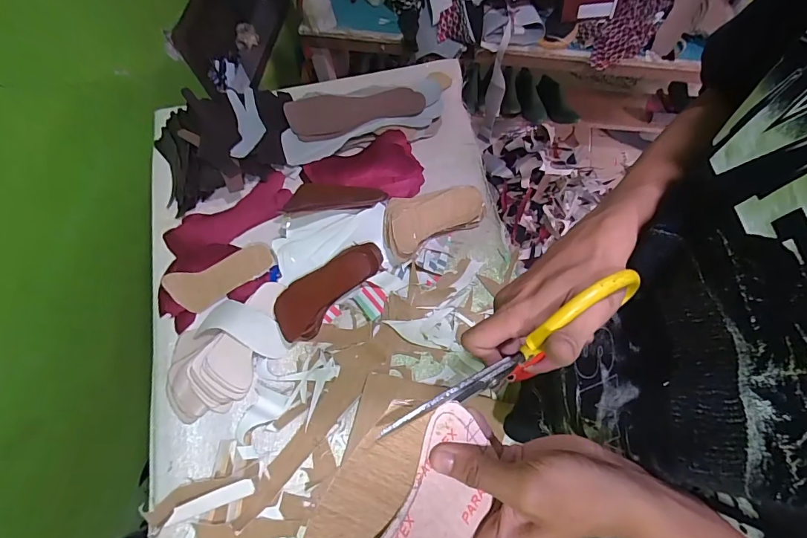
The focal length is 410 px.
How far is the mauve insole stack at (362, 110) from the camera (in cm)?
79.5
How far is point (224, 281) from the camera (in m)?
0.681
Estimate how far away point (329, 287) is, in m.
0.662
